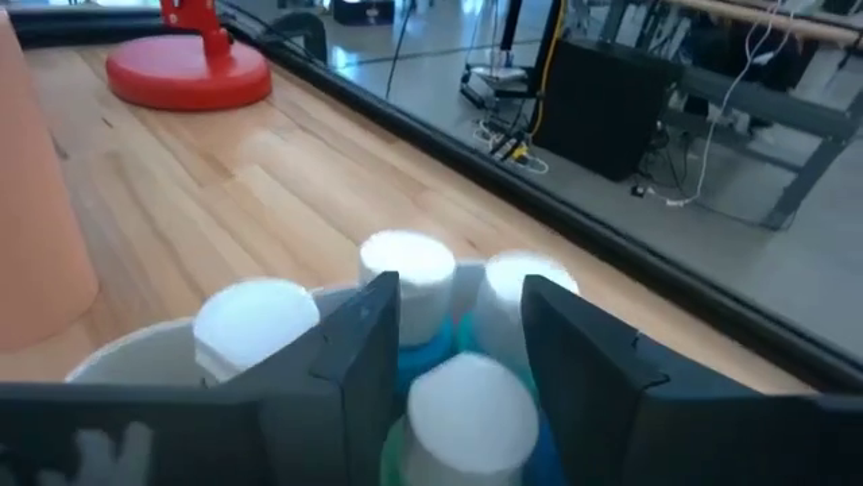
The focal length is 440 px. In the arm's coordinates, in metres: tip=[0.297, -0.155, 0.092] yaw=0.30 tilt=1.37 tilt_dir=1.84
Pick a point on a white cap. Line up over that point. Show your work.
White cap: at (464, 404)
Where the gripper would land: (462, 355)
Error right in the image ≈ -0.004 m
Error up in the image ≈ -0.027 m
Image right, in the arm's axes = (cos(yaw), sin(yaw)) = (cos(0.30), sin(0.30)) = (0.955, 0.296)
Image up, in the arm's axes = (-sin(yaw), cos(yaw)) = (-0.296, 0.955)
Move = error right · image right + error up · image up = -0.004 · (0.955, 0.296) + (-0.027) · (-0.296, 0.955) = (0.004, -0.027) m
Goal = tip + move = (0.297, -0.155) + (0.004, -0.027) = (0.301, -0.182) m
Length of the move = √(0.004² + (-0.027)²) = 0.027 m
Lined up to begin with (within 0.02 m)? 0.027 ≥ 0.02, so no
